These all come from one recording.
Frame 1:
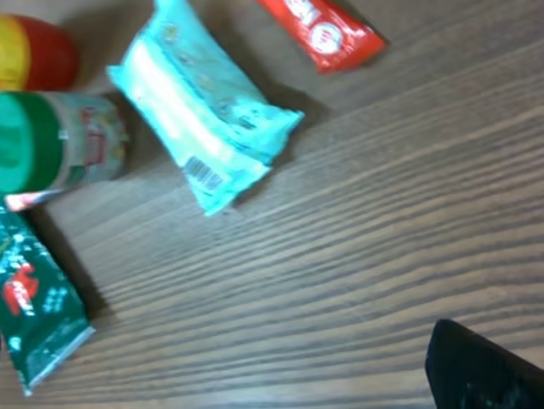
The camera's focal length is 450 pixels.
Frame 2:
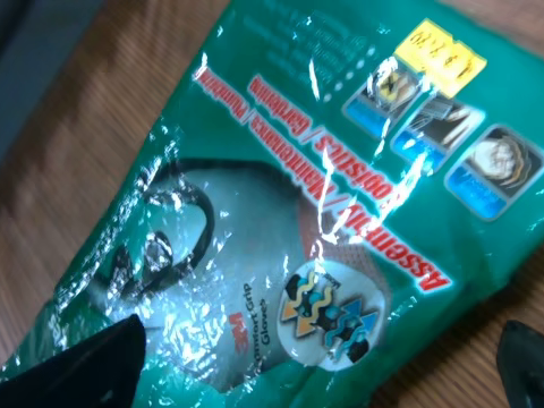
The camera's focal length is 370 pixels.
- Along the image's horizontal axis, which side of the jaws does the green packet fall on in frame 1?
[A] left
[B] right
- A
